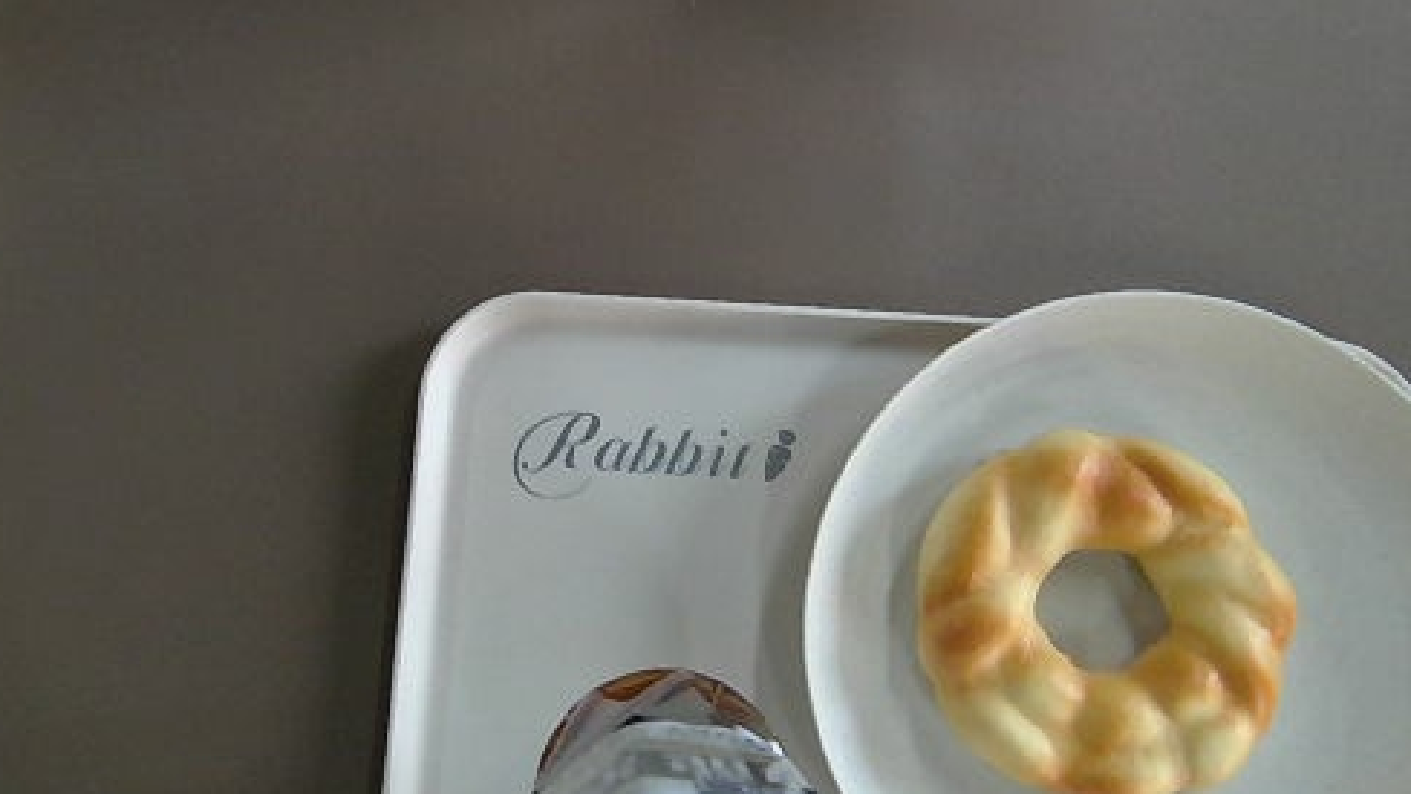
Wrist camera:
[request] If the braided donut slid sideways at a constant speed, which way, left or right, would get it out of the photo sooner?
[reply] right
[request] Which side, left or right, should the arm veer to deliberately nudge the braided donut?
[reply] right
